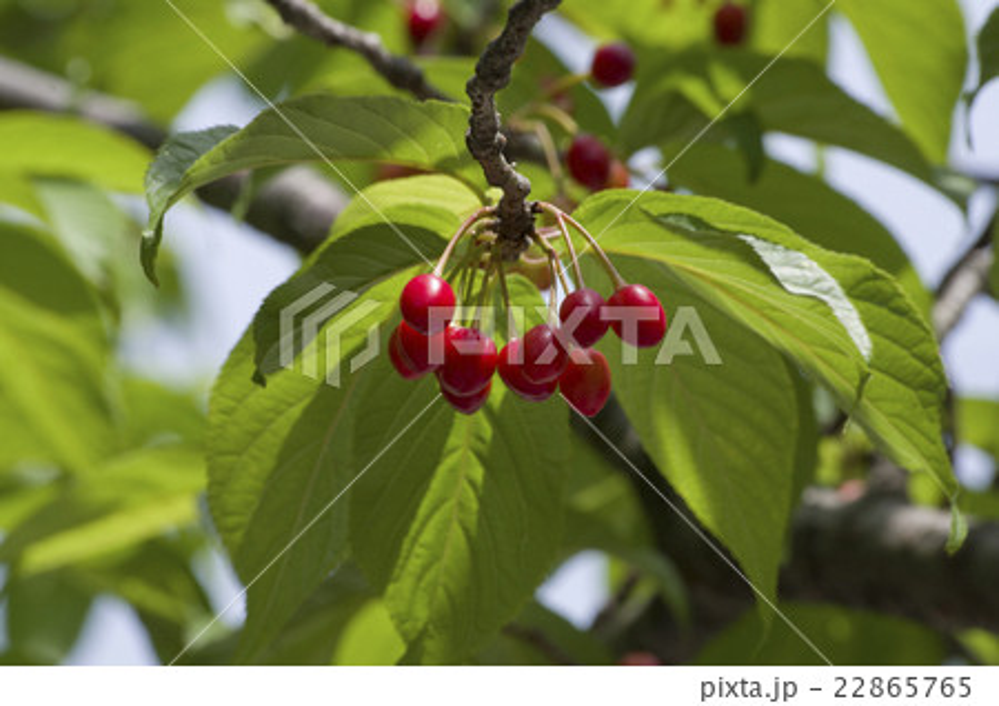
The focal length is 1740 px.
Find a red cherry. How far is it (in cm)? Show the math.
Position in the image: (587, 380)
Edge pixels: (584, 349), (587, 416)
Span in pixels = √((587 − 584)² + (416 − 349)²) = 67 px
Physical span ≈ 1.4 cm
Distance = focal length × physical span ÷ span in pixels = 1740 × 1.4 ÷ 67 = 36.4 cm
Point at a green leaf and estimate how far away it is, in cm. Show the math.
Position in the image: (303, 409)
Edge pixels: (240, 658), (391, 183)
Span in pixels = √((391 − 240)² + (658 − 183)²) = 498 px
Physical span ≈ 11.1 cm
Distance = focal length × physical span ÷ span in pixels = 1740 × 11.1 ÷ 498 = 38.8 cm
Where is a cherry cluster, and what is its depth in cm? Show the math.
Position in the image: (538, 345)
Edge pixels: (394, 331), (664, 323)
Span in pixels = √((664 − 394)² + (331 − 323)²) = 270 px
Physical span ≈ 5.4 cm
Distance = focal length × physical span ÷ span in pixels = 1740 × 5.4 ÷ 270 = 34.8 cm
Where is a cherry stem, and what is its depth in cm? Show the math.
Position in the image: (507, 296)
Edge pixels: (496, 247), (511, 338)
Span in pixels = √((511 − 496)² + (338 − 247)²) = 92 px
Physical span ≈ 2.0 cm
Distance = focal length × physical span ÷ span in pixels = 1740 × 2.0 ÷ 92 = 37.8 cm
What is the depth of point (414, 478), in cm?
39.2
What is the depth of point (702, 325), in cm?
38.6
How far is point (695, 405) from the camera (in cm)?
39.8
